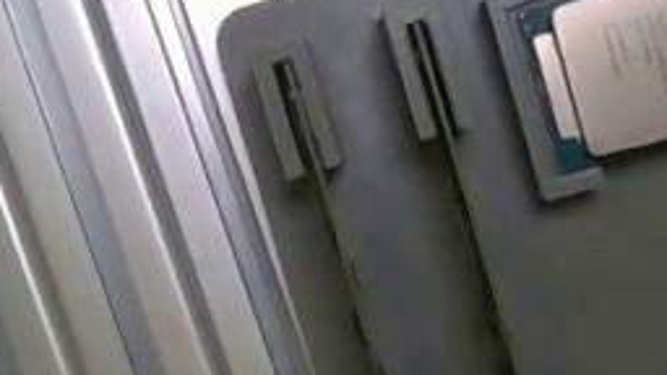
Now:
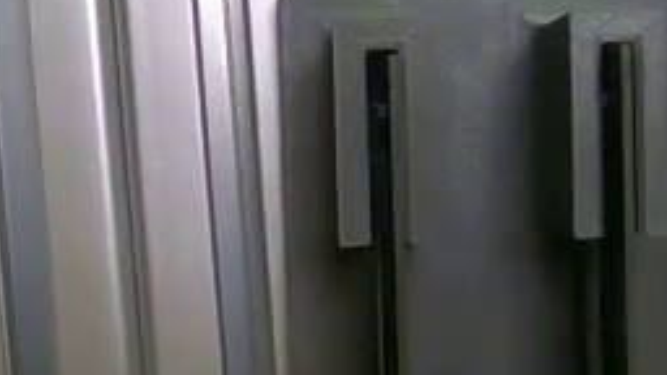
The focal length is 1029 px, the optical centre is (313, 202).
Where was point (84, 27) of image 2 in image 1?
[104, 94]
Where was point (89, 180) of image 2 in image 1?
[131, 187]
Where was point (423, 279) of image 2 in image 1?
[349, 192]
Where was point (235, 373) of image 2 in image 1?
[252, 283]
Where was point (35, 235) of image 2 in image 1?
[106, 230]
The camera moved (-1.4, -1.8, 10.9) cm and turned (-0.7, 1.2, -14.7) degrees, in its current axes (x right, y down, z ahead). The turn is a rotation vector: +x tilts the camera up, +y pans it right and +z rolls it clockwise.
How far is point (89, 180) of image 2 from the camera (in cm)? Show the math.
In image 1: (131, 187)
Lens distortion: small
With the camera's turn undone = (131, 187) rotated by (0.7, -1.2, 14.7) degrees = (120, 126)
Shift in y = 126 - 180 = -54 px
Pixels from centre = 126 - 202 = -76 px
Depth = (focal length × move down - pixels from centre × move ahead) / shift = (1029 × (-1.8) - (-76) × 10.9) / (-54) = (-1852.2 - (-828.4)) / (-54) = -1023.8 / (-54) = 19.0 cm
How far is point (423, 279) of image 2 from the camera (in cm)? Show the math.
In image 1: (349, 192)
Lens distortion: small
With the camera's turn undone = (349, 192) rotated by (0.7, -1.2, 14.7) degrees = (331, 186)
Shift in y = 186 - 279 = -93 px
Pixels from centre = 186 - 202 = -16 px
Depth = (focal length × move down - pixels from centre × move ahead) / shift = (1029 × (-1.8) - (-16) × 10.9) / (-93) = (-1852.2 - (-174.4)) / (-93) = -1677.8 / (-93) = 18.0 cm
